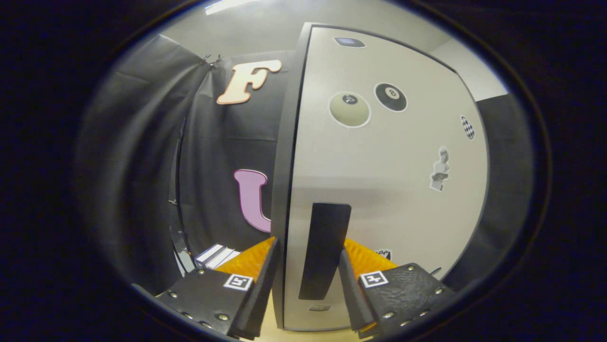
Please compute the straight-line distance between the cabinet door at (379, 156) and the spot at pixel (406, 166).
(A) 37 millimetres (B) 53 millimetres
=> A
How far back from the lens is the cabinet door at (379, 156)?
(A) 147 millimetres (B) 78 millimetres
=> A
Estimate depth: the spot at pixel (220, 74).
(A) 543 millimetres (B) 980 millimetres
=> A
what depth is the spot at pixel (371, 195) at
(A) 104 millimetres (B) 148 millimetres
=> B
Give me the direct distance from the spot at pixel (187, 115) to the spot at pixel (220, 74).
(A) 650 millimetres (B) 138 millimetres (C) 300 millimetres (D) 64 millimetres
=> C
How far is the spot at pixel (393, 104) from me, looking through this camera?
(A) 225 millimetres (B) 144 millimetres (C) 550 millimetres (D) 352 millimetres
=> B
